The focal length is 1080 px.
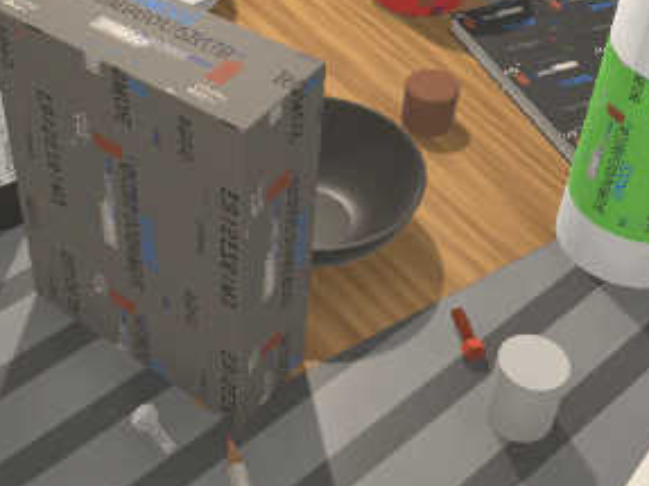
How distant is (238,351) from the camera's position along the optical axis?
1.865 ft

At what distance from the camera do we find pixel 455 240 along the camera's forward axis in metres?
0.731

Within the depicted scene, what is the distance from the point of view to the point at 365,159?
74.7 centimetres

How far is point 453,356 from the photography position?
0.665 meters

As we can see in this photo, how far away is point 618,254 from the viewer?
69.6 centimetres

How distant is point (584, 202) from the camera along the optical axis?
0.693 meters

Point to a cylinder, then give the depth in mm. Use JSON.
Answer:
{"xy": [525, 387], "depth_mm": 593}

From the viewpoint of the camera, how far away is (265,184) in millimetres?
500
